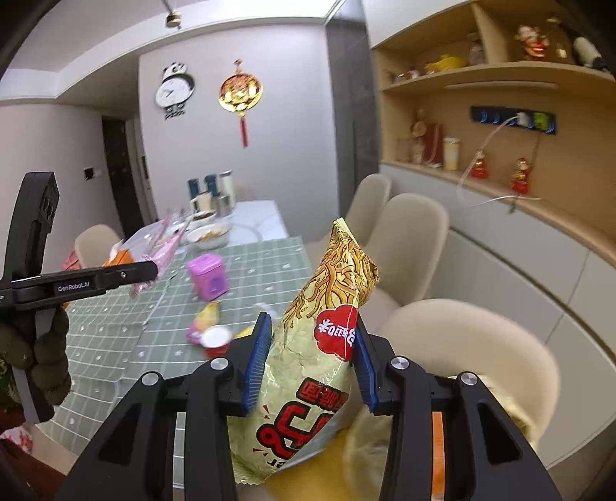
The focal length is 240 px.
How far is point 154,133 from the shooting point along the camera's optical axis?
1619mm

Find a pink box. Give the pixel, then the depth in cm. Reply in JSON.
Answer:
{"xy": [205, 278], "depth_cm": 51.2}

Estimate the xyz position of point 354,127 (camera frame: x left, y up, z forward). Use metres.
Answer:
(-0.340, 0.980, 1.564)

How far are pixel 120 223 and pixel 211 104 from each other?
8.117ft

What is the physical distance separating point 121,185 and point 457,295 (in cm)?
451.9

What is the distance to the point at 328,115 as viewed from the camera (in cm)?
191.5

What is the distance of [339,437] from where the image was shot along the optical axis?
1.338 ft

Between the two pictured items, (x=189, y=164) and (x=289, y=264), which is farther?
(x=189, y=164)

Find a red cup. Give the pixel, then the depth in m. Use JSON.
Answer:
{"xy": [216, 340], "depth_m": 0.326}

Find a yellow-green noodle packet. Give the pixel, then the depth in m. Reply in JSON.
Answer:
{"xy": [327, 339], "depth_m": 0.096}

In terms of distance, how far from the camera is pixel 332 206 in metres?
2.34

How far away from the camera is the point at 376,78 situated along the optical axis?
1.07m

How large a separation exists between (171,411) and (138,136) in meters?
4.89

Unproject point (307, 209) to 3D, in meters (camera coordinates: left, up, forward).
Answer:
(0.014, 0.486, 2.315)

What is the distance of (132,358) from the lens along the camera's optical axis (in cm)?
37.3

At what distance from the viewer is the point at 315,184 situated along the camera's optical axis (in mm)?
2209

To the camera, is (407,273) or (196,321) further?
(407,273)

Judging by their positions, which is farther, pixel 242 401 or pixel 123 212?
pixel 123 212

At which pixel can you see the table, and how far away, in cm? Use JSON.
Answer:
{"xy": [115, 335], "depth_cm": 42.6}

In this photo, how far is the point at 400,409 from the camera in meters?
0.06

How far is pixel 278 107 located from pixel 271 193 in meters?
0.82
